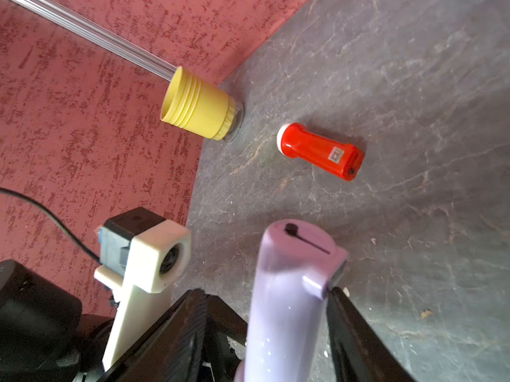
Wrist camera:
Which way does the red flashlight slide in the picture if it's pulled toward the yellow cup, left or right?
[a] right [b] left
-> [b]
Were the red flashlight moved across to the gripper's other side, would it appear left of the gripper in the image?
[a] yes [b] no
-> [a]
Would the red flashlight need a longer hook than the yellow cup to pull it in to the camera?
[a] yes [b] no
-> [b]
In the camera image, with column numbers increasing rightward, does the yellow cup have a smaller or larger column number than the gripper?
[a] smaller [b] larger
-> [a]
